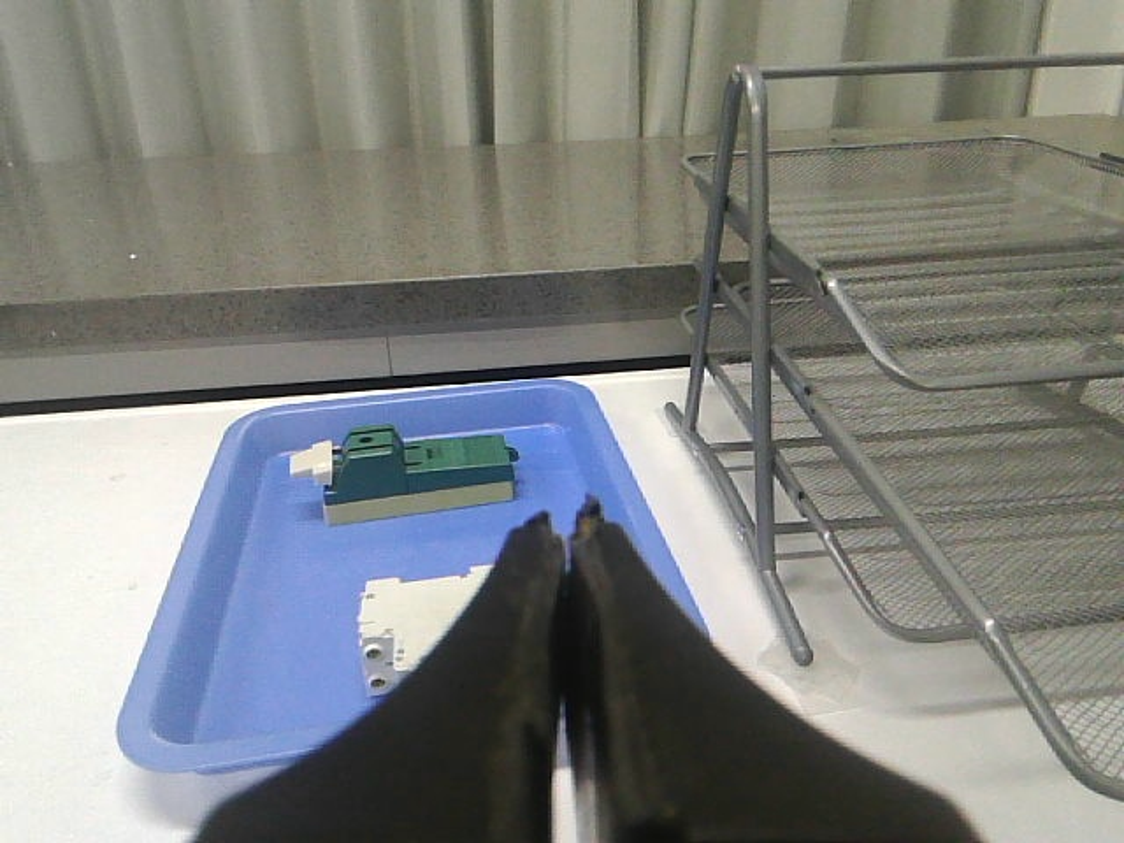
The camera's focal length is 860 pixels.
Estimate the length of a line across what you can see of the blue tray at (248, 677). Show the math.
Actual size ~ 27.5 cm
Edge pixels: (153, 625), (629, 469)
Apparent size = sqrt((629 - 153)**2 + (625 - 469)**2) = 501 px
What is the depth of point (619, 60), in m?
1.191
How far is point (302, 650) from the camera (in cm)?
44.1
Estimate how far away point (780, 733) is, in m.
0.069
